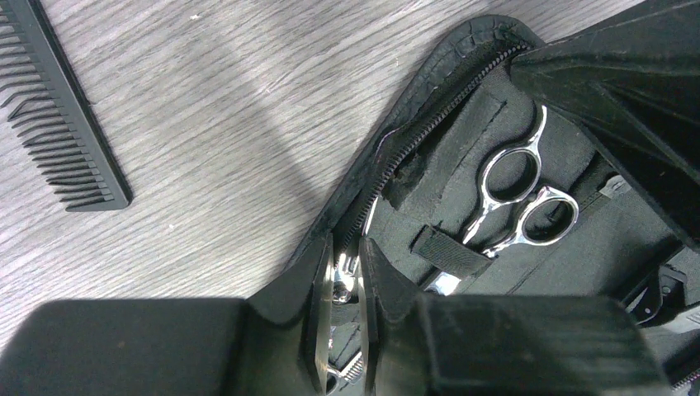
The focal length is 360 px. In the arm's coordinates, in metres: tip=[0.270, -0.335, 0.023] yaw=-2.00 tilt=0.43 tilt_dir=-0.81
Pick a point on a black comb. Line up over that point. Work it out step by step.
Black comb: pixel (52, 119)
Where the gripper would land: (339, 232)
Error right in the picture ≈ -0.094 m
Error up in the picture ≈ 0.055 m
Picture right, in the arm's axes = (cos(yaw), sin(yaw)) = (cos(-2.00), sin(-2.00)) = (-0.416, -0.909)
Picture up, in the arm's axes = (-sin(yaw), cos(yaw)) = (0.909, -0.416)
Move = error right × picture right + error up × picture up = -0.094 × (-0.416, -0.909) + 0.055 × (0.909, -0.416) = (0.089, 0.063) m
New position = tip + move = (0.270, -0.335) + (0.089, 0.063) = (0.359, -0.272) m
Length of the move = √(0.089² + 0.063²) = 0.109 m
Already lined up (within 0.02 m)? 0.109 ≥ 0.02, so no
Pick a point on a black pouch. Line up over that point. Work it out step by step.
Black pouch: pixel (462, 113)
Where the gripper would land: (339, 232)
Error right in the picture ≈ 0.043 m
Error up in the picture ≈ 0.054 m
Picture right, in the arm's axes = (cos(yaw), sin(yaw)) = (cos(-2.00), sin(-2.00)) = (-0.416, -0.909)
Picture up, in the arm's axes = (-sin(yaw), cos(yaw)) = (0.909, -0.416)
Move = error right × picture right + error up × picture up = 0.043 × (-0.416, -0.909) + 0.054 × (0.909, -0.416) = (0.031, -0.062) m
New position = tip + move = (0.270, -0.335) + (0.031, -0.062) = (0.301, -0.397) m
Length of the move = √(0.031² + (-0.062)²) = 0.069 m
Already lined up (within 0.02 m)? 0.069 ≥ 0.02, so no
